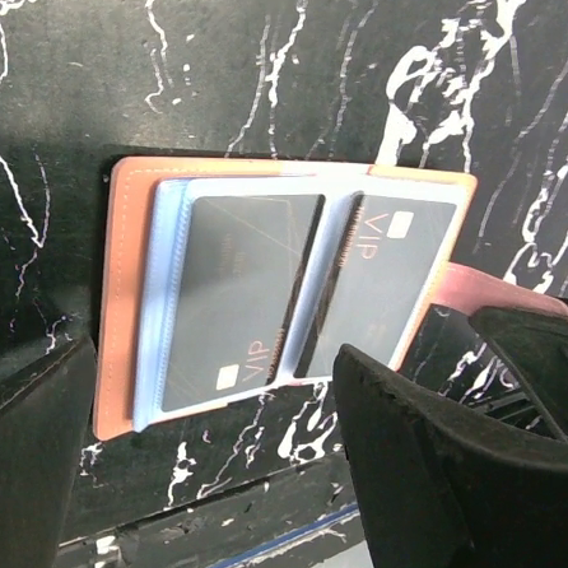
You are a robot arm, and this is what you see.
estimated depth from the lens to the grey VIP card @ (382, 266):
8 in
